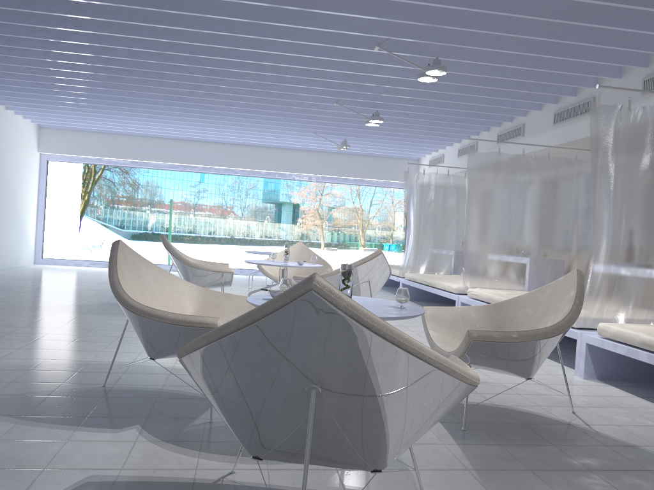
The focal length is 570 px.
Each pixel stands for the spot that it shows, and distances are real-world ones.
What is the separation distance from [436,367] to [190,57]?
5034mm

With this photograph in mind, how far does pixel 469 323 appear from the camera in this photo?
3.26 metres

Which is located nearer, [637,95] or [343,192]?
[637,95]

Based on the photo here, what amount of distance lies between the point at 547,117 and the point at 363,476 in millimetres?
5494

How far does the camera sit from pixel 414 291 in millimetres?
8166

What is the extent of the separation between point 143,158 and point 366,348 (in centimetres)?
981

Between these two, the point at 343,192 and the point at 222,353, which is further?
the point at 343,192

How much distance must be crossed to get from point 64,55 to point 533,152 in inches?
208

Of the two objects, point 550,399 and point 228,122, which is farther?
point 228,122

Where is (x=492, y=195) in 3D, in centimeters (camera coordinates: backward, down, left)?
(-605, -53, -177)

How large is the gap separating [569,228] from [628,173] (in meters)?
2.41

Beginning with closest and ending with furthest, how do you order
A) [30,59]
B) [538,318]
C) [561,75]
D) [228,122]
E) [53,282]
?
[538,318], [561,75], [30,59], [53,282], [228,122]

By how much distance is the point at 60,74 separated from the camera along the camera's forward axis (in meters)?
6.43

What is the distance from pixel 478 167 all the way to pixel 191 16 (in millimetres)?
3210

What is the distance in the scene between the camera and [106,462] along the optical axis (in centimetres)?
199

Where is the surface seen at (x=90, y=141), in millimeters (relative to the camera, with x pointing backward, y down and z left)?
(-10179, -1865, 4253)

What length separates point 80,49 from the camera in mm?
5471

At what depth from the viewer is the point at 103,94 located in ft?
23.5

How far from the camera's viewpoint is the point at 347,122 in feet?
26.2

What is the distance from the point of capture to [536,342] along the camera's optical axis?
2510 mm

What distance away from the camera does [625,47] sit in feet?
14.5

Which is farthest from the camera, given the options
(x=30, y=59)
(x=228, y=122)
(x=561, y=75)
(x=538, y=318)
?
(x=228, y=122)

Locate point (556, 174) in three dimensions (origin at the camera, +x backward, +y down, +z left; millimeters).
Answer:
(-6146, -766, -2492)
